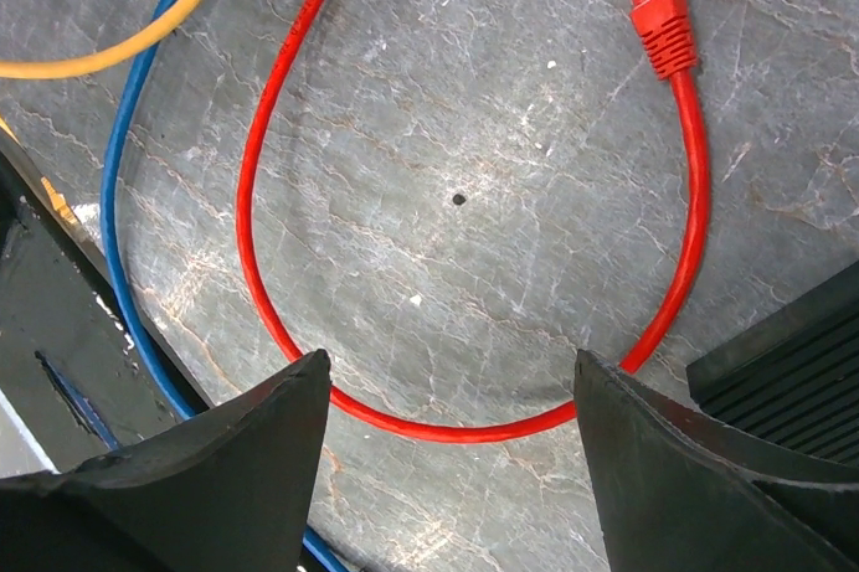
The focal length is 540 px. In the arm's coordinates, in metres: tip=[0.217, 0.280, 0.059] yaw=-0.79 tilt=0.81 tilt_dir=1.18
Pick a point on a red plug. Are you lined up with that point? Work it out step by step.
Red plug: at (653, 24)
Spot straight below the gripper: (506, 326)
Error right in the picture ~ 0.046 m
Error up in the picture ~ 0.095 m
Picture right, in the arm's axes = (cos(yaw), sin(yaw)) = (cos(-0.79), sin(-0.79)) = (0.704, -0.710)
Picture up, in the arm's axes = (-sin(yaw), cos(yaw)) = (0.710, 0.704)
Move = error right * picture right + error up * picture up = 0.046 * (0.704, -0.710) + 0.095 * (0.710, 0.704) = (0.100, 0.034) m
Goal = tip + move = (0.217, 0.280) + (0.100, 0.034) = (0.317, 0.314) m
Distance to move = sqrt(0.100**2 + 0.034**2) = 0.106 m
Lined up (within 0.02 m)? 0.106 >= 0.02, so no
